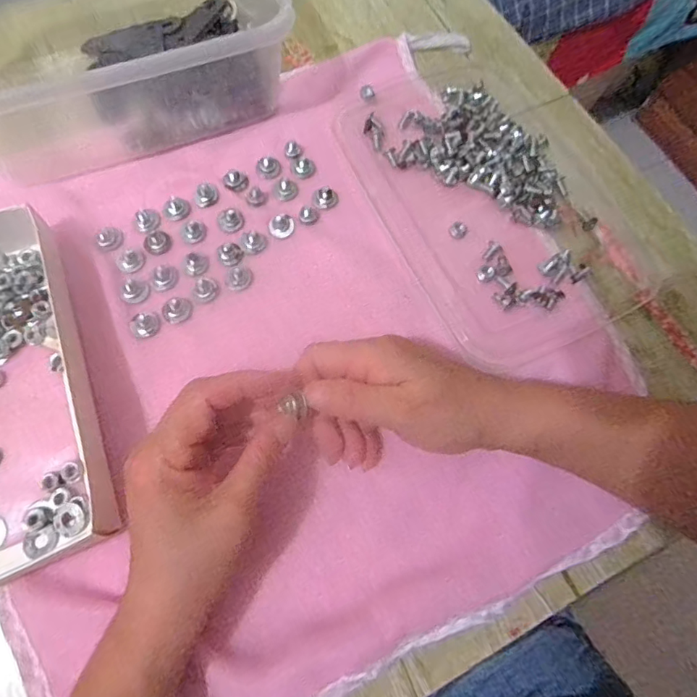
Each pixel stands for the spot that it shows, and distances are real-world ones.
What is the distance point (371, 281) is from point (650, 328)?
194 millimetres

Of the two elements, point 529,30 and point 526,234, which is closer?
point 526,234

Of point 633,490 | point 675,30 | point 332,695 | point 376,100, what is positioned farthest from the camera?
point 675,30

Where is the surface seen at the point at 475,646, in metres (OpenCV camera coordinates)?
(0.065, 0.154, 0.284)

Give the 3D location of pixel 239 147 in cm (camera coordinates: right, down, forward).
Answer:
(-8.4, -15.5, 35.4)

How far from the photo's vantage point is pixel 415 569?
11.24 inches

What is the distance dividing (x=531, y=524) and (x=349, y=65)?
356 mm

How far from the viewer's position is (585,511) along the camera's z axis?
11.94 inches

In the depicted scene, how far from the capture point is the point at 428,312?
330mm

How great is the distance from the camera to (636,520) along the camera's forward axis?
0.306 m

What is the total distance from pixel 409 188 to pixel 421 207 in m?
0.018

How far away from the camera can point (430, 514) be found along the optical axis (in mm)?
296

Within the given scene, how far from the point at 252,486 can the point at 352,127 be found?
0.901ft

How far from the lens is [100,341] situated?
0.995 ft

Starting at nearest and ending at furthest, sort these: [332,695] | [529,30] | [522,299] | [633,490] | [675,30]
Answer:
[332,695] → [633,490] → [522,299] → [529,30] → [675,30]

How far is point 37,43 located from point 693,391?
576 mm

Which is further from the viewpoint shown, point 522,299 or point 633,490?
point 522,299

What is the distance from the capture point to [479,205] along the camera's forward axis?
356 mm

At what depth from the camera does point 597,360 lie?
335 mm

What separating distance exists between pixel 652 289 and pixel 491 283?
120mm

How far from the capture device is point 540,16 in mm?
726

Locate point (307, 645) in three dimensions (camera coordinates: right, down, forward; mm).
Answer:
(-22, 146, 264)
